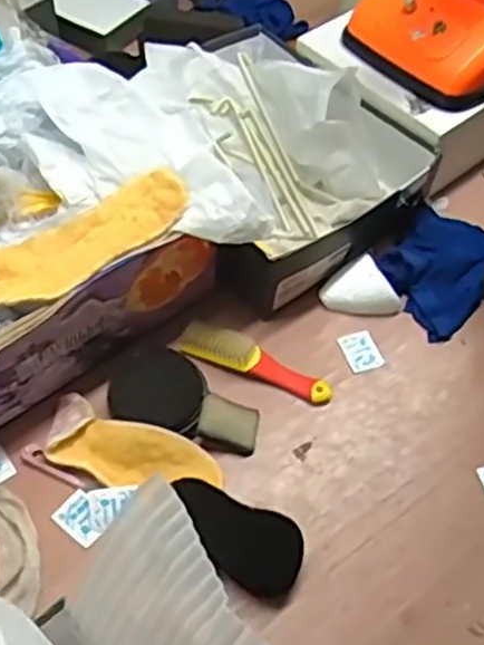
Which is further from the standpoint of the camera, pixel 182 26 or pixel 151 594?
pixel 182 26

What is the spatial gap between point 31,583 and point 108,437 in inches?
5.43

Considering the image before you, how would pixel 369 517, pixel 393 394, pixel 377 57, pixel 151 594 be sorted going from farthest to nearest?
1. pixel 377 57
2. pixel 393 394
3. pixel 369 517
4. pixel 151 594

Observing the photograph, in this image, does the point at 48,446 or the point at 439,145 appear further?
the point at 439,145

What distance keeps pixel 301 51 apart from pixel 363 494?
1.750 feet

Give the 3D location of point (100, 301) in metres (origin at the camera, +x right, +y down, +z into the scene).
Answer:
(-0.125, -0.018, 0.697)

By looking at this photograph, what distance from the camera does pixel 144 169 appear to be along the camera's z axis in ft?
2.364

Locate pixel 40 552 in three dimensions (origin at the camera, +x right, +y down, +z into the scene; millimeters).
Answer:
(-173, 198, 675)

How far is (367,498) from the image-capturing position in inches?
27.86

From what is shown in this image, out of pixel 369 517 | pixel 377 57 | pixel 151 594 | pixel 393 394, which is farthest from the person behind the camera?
pixel 377 57

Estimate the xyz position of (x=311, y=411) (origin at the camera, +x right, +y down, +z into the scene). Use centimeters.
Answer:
(6.8, 8.7, 76.5)

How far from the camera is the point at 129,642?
507 millimetres

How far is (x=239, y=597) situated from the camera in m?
0.659

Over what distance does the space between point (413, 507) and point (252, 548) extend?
0.159 meters

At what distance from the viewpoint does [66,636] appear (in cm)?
57.8

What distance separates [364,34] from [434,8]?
83 mm

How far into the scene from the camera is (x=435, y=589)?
66.5 cm

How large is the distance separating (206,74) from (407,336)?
39.0 centimetres

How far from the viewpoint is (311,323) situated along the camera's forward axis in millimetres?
818

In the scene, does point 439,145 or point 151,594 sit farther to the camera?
point 439,145

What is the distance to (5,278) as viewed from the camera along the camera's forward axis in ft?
2.165

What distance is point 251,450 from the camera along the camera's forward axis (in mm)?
734

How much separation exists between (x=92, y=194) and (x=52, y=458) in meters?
0.243
